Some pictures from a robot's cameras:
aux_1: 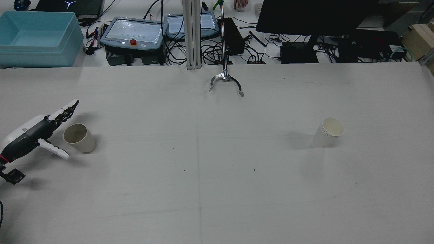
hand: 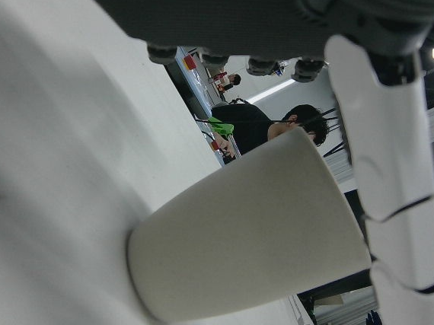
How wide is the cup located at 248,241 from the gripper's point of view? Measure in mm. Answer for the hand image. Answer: 65 mm
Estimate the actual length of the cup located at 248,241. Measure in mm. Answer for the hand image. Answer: 106 mm
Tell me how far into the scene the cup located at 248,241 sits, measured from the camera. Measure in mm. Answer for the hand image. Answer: 151 mm
